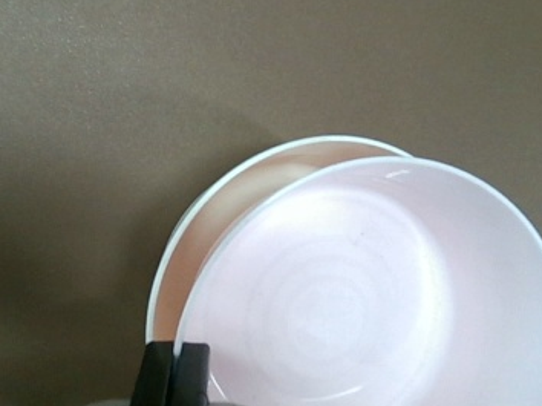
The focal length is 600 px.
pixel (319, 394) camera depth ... 21.6 cm
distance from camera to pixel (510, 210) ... 17.6 cm
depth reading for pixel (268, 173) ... 21.1 cm
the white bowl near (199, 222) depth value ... 20.6 cm
